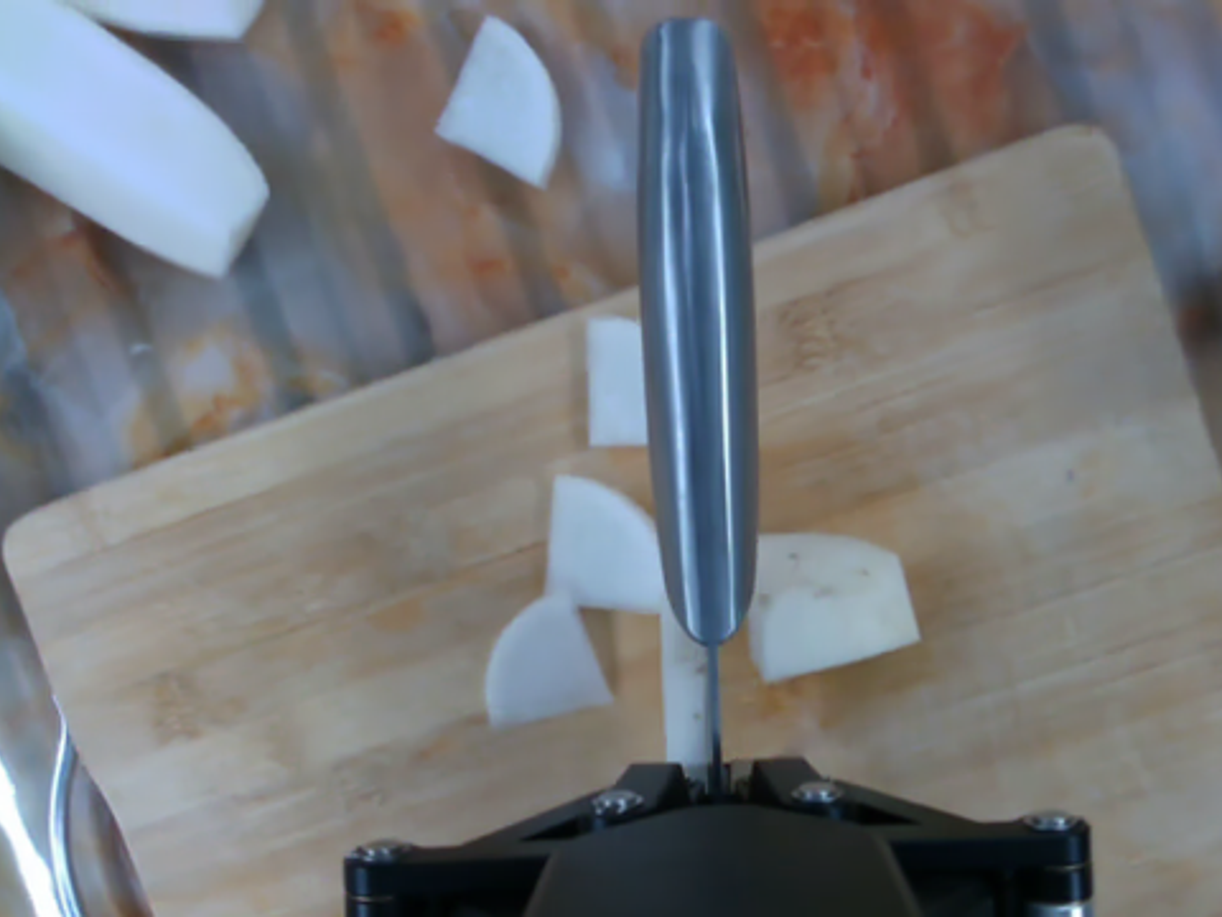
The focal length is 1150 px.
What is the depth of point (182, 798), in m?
0.34
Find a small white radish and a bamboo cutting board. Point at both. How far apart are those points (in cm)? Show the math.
Small white radish: pixel (500, 118), depth ≈ 32.9 cm
Bamboo cutting board: pixel (273, 587), depth ≈ 33.2 cm
Offset across the image ≈ 14.9 cm
Depth offset = 33.2 - 32.9 = 0.3 cm
Total distance = √(offset across the image² + depth offset²) = √(14.9² + 0.3²) = 14.9 cm
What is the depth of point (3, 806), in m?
0.36
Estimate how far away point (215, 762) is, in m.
0.34
